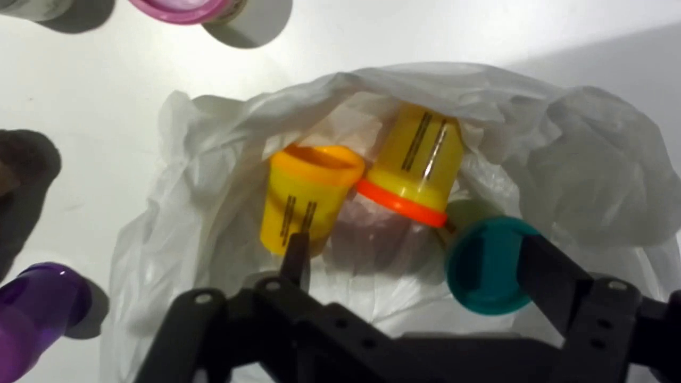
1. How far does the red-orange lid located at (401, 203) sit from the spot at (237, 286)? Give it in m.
0.123 meters
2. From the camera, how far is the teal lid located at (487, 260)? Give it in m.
0.194 meters
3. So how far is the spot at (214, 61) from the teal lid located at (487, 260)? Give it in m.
0.177 meters
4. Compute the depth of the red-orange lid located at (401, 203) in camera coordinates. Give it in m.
0.188 meters
